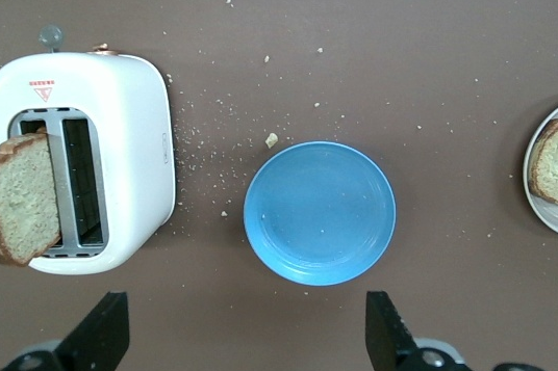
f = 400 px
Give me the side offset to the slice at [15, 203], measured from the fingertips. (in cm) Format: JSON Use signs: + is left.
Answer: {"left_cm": 20.8}
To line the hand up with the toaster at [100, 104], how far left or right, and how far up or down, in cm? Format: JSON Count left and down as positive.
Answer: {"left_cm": 15.1, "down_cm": -8.4}
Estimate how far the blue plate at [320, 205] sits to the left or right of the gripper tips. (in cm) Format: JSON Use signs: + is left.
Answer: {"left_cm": -7.1}
